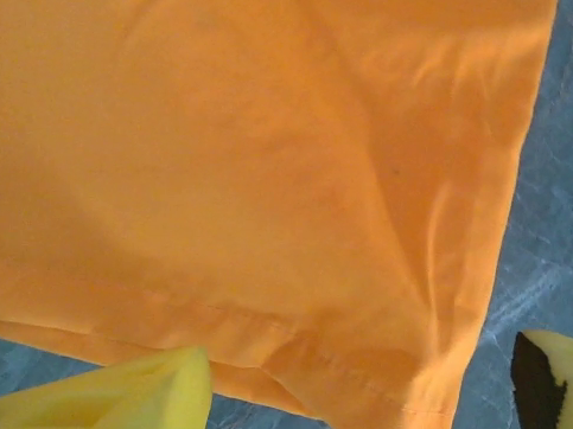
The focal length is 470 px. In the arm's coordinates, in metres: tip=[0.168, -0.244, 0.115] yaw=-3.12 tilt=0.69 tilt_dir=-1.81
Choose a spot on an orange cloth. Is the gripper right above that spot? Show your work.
Orange cloth: at (255, 106)
Spot straight below the gripper: (315, 322)
Gap right in the image ≈ -0.025 m
Gap up in the image ≈ 0.086 m
Image right, in the arm's axes = (cos(yaw), sin(yaw)) = (cos(-3.12), sin(-3.12)) = (-1.000, -0.022)
Image up, in the arm's axes = (-sin(yaw), cos(yaw)) = (0.022, -1.000)
Move = gap right × image right + gap up × image up = -0.025 × (-1.000, -0.022) + 0.086 × (0.022, -1.000) = (0.027, -0.085) m
Goal = tip + move = (0.168, -0.244) + (0.027, -0.085) = (0.195, -0.329) m
Distance to move = √(0.027² + (-0.085)²) = 0.089 m
Lined up (within 0.02 m)? 0.089 ≥ 0.02, so no
